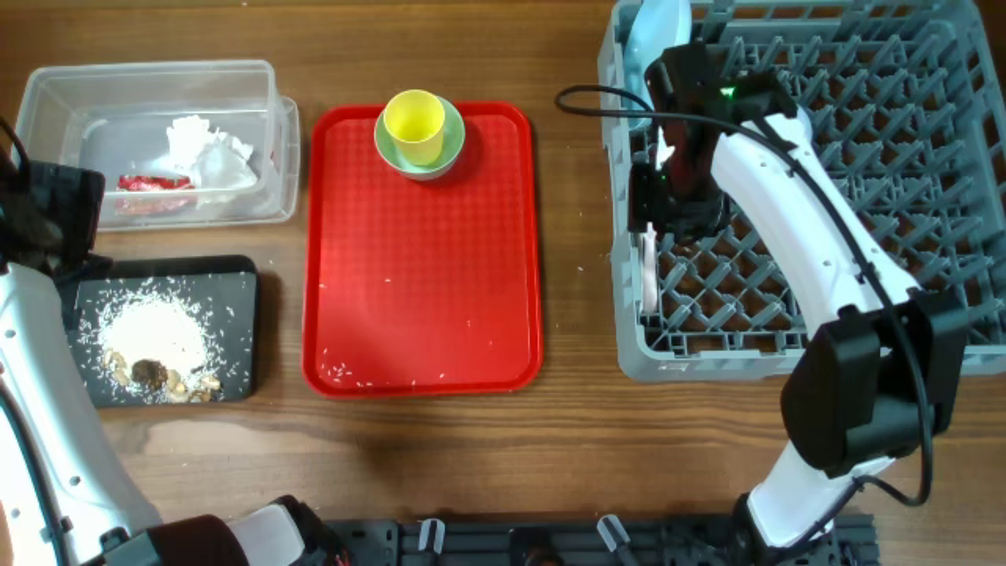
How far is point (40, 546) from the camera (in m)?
0.37
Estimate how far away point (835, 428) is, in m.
0.46
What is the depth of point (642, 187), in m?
0.74
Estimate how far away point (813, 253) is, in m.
0.48
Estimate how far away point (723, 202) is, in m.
0.74
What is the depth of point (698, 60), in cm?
64.3
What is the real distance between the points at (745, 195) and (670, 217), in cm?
18.4
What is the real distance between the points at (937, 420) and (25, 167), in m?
0.73
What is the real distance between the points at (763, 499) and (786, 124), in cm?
34.1
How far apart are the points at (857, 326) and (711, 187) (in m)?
0.25
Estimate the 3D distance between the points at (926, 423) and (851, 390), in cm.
7.6
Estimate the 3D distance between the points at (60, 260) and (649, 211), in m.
0.52
